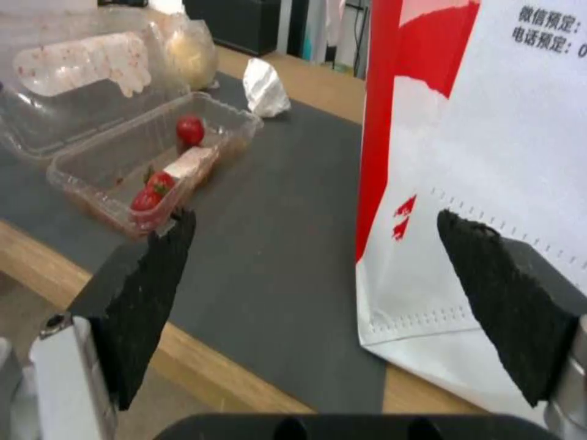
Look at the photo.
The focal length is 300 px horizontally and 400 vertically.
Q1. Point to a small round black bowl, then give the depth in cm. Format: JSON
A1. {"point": null, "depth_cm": null}

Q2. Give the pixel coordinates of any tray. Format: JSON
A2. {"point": [153, 159]}

